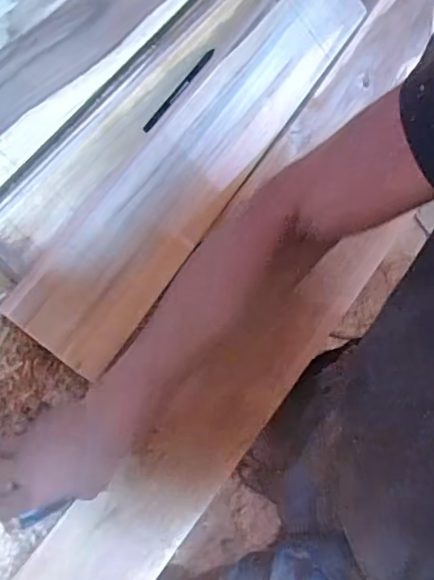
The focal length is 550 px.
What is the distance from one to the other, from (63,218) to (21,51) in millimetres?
216

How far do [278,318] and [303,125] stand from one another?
0.23m

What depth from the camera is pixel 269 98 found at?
2.029 ft

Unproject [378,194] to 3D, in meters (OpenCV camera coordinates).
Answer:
(0.103, -0.065, 0.356)

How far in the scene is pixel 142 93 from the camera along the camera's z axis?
1.952 ft

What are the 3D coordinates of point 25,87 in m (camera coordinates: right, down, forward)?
(-0.221, -0.236, 0.592)

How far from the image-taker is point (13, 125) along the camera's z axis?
58.9 centimetres

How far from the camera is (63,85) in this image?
1.997 feet

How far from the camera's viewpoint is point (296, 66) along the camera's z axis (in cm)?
63.5

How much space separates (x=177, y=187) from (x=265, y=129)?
0.13 metres

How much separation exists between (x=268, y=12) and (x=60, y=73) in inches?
9.98

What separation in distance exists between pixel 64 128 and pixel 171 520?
445 millimetres

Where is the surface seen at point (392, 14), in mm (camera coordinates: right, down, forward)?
(239, -384, 728)

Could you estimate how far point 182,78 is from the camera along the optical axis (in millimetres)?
601

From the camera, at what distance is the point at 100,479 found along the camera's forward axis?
0.51 metres

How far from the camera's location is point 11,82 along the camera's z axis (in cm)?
58.7

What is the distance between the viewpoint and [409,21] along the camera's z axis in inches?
29.59
